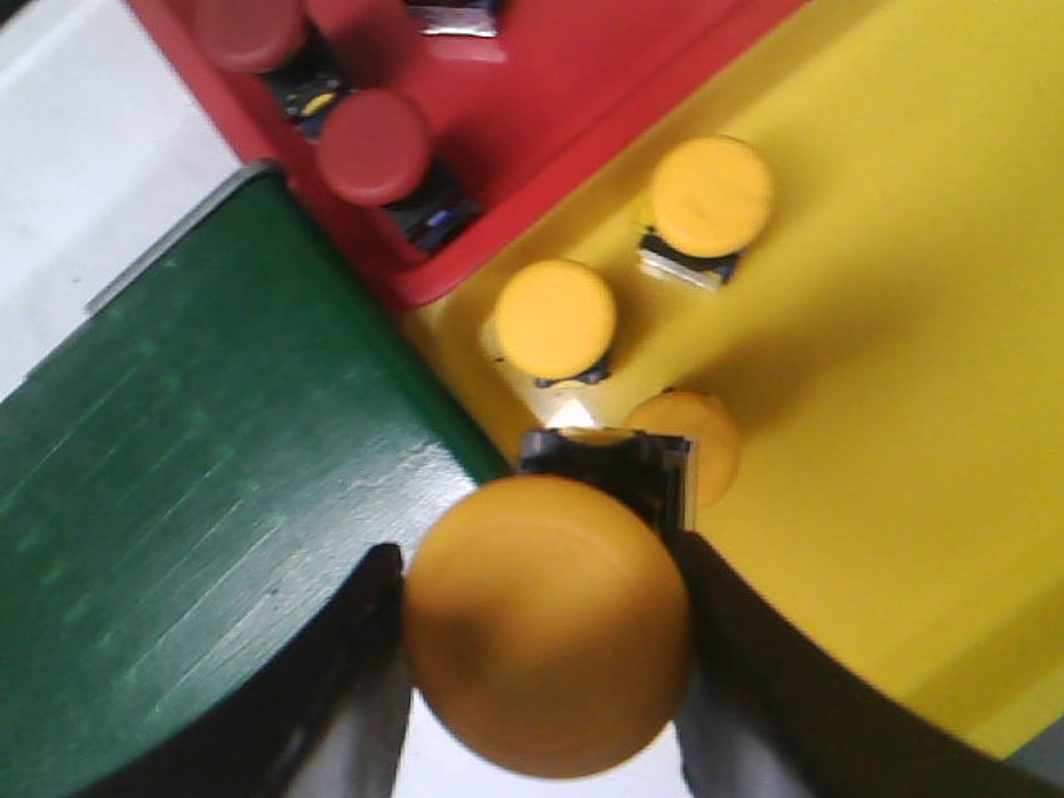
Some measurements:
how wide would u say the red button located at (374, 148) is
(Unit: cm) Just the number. 3.7
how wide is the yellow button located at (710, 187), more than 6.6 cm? No.
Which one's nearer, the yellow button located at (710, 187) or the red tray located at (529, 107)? yellow button
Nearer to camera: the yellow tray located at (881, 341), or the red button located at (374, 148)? red button
